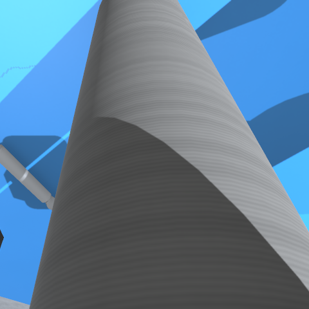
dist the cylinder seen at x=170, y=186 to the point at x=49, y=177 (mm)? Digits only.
117

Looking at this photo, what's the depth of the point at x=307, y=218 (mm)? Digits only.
159

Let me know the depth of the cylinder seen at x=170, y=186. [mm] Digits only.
19

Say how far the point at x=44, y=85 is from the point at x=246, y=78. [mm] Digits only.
70

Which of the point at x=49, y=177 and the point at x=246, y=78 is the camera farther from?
point at x=49, y=177

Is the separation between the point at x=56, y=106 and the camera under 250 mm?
yep

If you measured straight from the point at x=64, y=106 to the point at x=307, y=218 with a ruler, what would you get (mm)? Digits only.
136

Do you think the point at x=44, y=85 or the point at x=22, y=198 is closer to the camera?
point at x=44, y=85

